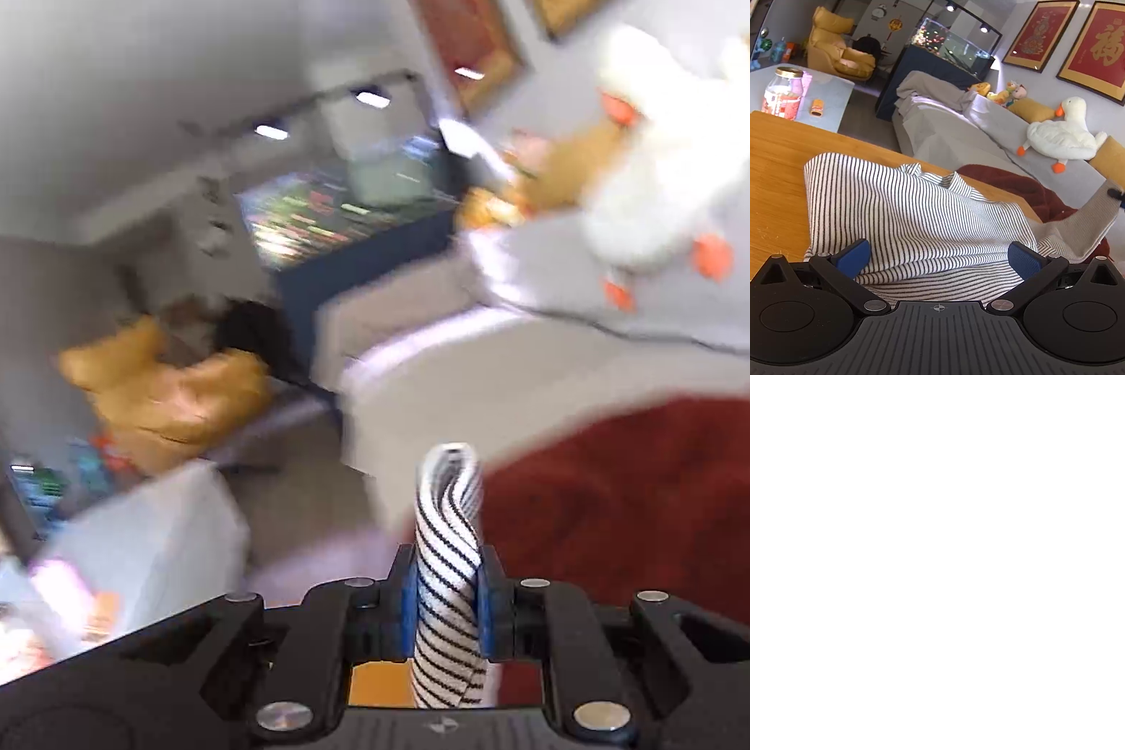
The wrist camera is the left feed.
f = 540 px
- how far apart the spot at pixel x=514, y=679 and the spot at pixel x=597, y=146
(Unit: metres) No need to be exact.
- 1.2 m.
- Where along the depth axis is the spot at pixel x=264, y=452, counting from the camera in metres? No need to be exact.
- 3.0 m.
- Tell me how far into the scene the spot at pixel x=125, y=138 sits, measured from the camera. (Unit: metres) No need to be exact.
- 3.8 m.
- From the camera's point of view, is the spot at pixel x=265, y=189 or the spot at pixel x=597, y=146 farther away?
- The spot at pixel x=265, y=189.
- Please give distance of the spot at pixel x=257, y=34 from the spot at pixel x=7, y=249. (Unit: metres) No need to be exact.
- 2.5 m.
- I'd like the distance from the camera to the spot at pixel x=257, y=34. (Unit: metres) No need to be exact.
- 3.0 m.
